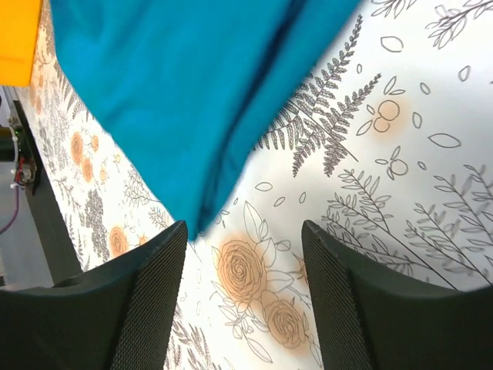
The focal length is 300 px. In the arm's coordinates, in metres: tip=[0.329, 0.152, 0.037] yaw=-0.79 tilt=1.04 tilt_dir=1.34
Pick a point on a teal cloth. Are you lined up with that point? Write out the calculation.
Teal cloth: at (186, 80)
Spot straight below the gripper: (276, 221)
Error right in the image ≈ -0.073 m
Error up in the image ≈ 0.091 m
Image right, in the arm's axes = (cos(yaw), sin(yaw)) = (cos(-0.79), sin(-0.79)) = (0.704, -0.710)
Image up, in the arm's axes = (-sin(yaw), cos(yaw)) = (0.710, 0.704)
Move = error right × image right + error up × image up = -0.073 × (0.704, -0.710) + 0.091 × (0.710, 0.704) = (0.013, 0.116) m
Goal = tip + move = (0.329, 0.152) + (0.013, 0.116) = (0.342, 0.268) m
Length of the move = √(0.013² + 0.116²) = 0.117 m
Lined up (within 0.02 m)? 0.117 ≥ 0.02, so no
